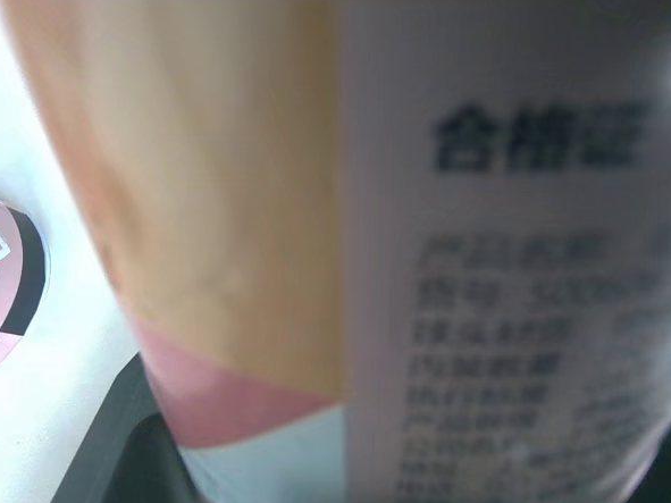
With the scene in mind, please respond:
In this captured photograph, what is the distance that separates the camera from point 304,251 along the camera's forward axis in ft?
0.16

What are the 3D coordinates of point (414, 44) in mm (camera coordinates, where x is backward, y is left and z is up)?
(-41, -7, 19)

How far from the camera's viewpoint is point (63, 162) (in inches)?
2.37

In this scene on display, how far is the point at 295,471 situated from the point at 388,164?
44mm

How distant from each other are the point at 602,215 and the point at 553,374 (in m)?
0.02

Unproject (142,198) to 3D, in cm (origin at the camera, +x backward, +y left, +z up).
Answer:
(-5.3, 2.3, 0.6)

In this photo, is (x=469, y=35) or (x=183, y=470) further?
(x=183, y=470)

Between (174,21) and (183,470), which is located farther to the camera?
(183,470)

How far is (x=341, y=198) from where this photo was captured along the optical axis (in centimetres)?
4.7

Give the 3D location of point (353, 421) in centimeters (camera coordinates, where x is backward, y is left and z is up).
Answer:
(-5.6, -0.2, -2.1)

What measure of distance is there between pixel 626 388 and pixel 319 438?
40 millimetres

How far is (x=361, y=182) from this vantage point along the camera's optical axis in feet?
0.15

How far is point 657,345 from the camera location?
0.181 ft

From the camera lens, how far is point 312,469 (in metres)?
0.06

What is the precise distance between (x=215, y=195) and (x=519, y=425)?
0.05 metres

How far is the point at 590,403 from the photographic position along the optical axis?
5.6cm

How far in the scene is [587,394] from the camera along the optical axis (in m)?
0.06

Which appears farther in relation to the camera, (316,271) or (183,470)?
(183,470)

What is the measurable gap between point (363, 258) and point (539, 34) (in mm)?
27

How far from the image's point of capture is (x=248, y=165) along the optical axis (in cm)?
4.8
